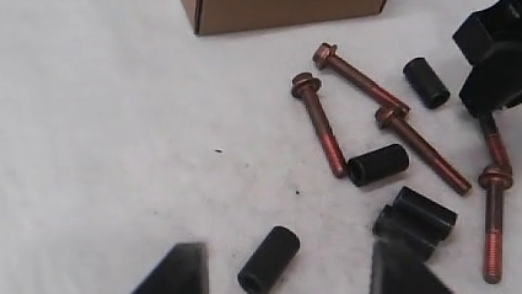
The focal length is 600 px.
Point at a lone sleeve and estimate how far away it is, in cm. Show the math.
Position in the image: (268, 261)
Endpoints: (247, 292), (291, 231)
Apparent span = sqrt((291 - 247)^2 + (292 - 231)^2) = 75 px
Real span: about 3.8 cm
Distance from the camera = focal length * real span / apparent span = 600 * 3.8 / 75 = 30.4 cm
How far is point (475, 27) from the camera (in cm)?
34.3
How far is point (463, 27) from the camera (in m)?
0.355
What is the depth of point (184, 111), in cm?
36.9
